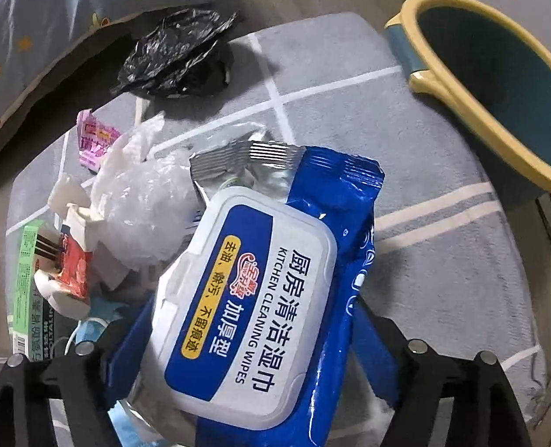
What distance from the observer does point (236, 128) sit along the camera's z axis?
0.204 m

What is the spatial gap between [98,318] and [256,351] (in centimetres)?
12.2

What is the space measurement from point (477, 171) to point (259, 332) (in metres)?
0.184

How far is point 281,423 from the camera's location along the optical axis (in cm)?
8.5

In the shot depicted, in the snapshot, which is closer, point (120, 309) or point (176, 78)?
point (120, 309)

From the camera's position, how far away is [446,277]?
145 millimetres

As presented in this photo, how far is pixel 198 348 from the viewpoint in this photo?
8.6 centimetres

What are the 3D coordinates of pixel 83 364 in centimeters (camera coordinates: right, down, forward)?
(-5.5, 4.2, 5.6)

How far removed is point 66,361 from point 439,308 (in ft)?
0.614

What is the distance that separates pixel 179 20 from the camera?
0.694 feet

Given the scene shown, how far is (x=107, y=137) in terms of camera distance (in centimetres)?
20.2

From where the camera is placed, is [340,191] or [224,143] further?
[224,143]

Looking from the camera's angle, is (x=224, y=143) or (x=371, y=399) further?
(x=224, y=143)

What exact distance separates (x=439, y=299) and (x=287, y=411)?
0.116 m

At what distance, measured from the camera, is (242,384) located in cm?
8.6

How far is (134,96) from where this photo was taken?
0.789ft

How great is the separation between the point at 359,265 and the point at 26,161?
1.052 metres

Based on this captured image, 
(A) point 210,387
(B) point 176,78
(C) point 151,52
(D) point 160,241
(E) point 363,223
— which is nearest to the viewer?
(A) point 210,387

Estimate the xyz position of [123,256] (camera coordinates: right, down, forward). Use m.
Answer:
(-0.090, 0.020, 0.142)

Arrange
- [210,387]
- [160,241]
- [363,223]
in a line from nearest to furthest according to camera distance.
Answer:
1. [210,387]
2. [363,223]
3. [160,241]

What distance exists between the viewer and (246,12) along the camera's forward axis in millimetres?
604

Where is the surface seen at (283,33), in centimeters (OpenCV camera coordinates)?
(1.3, -19.3, 22.5)

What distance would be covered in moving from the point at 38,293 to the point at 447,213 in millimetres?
297
